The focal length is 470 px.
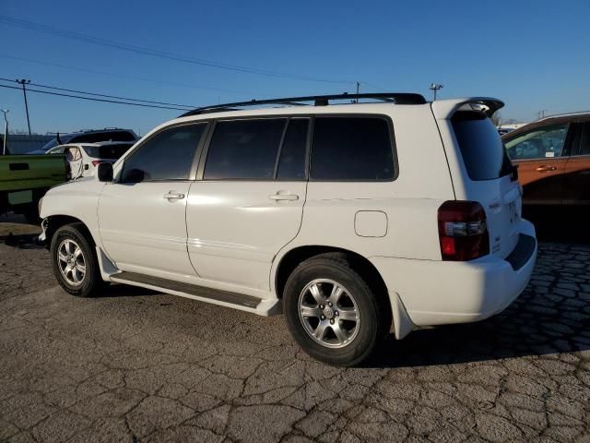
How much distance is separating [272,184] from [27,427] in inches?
82.4

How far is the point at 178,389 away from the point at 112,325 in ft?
4.48

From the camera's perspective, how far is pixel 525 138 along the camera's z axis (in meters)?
6.77

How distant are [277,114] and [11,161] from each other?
6.05 metres

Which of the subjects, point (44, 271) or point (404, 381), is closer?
point (404, 381)

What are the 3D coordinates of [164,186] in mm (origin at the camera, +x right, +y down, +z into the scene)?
(-1112, -295, 3979)

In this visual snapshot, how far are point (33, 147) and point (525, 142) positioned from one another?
138 feet

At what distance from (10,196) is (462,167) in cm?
741

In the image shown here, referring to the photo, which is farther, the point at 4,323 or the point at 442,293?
the point at 4,323

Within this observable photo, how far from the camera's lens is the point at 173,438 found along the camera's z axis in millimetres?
2475

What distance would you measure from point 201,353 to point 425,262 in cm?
178

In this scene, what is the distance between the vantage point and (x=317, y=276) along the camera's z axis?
10.2 feet

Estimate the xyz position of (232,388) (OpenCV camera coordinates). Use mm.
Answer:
(-395, 1057, 2963)

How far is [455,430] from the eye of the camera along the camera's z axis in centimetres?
246

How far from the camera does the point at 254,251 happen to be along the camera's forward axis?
135 inches

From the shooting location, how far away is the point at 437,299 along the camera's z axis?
2793 millimetres

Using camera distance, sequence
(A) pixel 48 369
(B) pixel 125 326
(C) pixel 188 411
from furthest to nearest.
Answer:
(B) pixel 125 326 → (A) pixel 48 369 → (C) pixel 188 411

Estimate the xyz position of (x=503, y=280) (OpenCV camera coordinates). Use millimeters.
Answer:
(1255, 352, 2803)

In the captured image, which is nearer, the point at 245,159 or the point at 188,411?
the point at 188,411

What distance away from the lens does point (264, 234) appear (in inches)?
132

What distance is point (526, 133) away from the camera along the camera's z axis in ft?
22.1

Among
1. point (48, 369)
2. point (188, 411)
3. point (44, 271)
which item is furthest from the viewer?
point (44, 271)

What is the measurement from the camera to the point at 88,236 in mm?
4691
